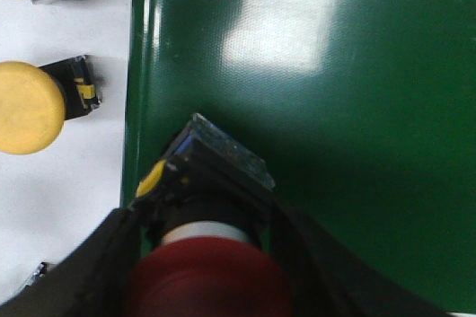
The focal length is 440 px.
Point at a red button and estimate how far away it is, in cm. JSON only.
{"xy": [207, 299], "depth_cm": 9.6}
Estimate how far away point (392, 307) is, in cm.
7.2
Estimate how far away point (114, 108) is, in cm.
25.3
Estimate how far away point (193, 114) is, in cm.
18.2
